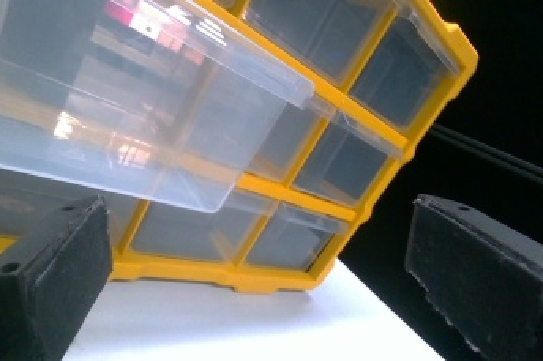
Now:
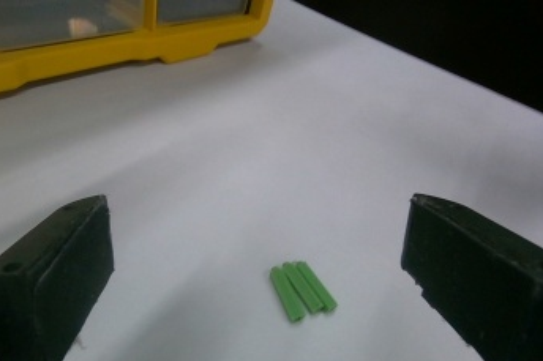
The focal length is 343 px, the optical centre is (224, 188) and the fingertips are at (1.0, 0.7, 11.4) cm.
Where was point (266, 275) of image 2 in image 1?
out of view
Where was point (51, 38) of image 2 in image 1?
[171, 253]
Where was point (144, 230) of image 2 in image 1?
out of view
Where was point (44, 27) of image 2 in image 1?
[172, 246]
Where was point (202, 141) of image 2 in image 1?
out of view
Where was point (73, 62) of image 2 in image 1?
[177, 273]
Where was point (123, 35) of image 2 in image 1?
[216, 264]
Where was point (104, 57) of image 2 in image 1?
[198, 276]
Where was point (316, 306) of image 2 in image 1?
out of view
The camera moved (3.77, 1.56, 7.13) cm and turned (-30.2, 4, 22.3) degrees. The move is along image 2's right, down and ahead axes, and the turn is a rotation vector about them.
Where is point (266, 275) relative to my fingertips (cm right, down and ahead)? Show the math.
Match in image 1: out of view, so can't triangulate
Depth ≈ 16.0 cm
Right of the camera = (x − centre x) × depth / focal length = (266 − 224) × 16.0 / 343 = 2.0 cm
Down from the camera = (y − centre y) × depth / focal length = (275 − 188) × 16.0 / 343 = 4.1 cm
From the fingertips = (right, down, depth) − fingertips = (2.0, 4.1, 16.0) − (1.0, 0.7, 11.4) = (1.0, 3.4, 4.6) cm
Would the fingertips close on that exact spot? no
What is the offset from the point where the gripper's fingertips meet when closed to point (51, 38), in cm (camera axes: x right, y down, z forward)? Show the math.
Match in image 1: (171, 253)
Lens distortion: small
Without the rotation = (171, 253) rotated by (30.2, -4, -22.3) degrees = (138, 93)
Disparity in x = 138 − 51 = 87 px
Pixels from centre = 138 − 224 = -86 px
Depth = (focal length × move right − pixels from centre × move ahead) / disparity = (343 × 3.77 − (-86) × 7.13) / 87 = (1293.11 − (-613.18)) / 87 = 1906.29 / 87 = 21.9 cm
Right of the camera ≈ -11.2 cm
Down from the camera ≈ -9.7 cm
From the fingertips = (right, down, depth) − fingertips = (-11.2, -9.7, 21.9) − (1.0, 0.7, 11.4) = (-12.2, -10.4, 10.5) cm
Would the fingertips close on that exact spot? no
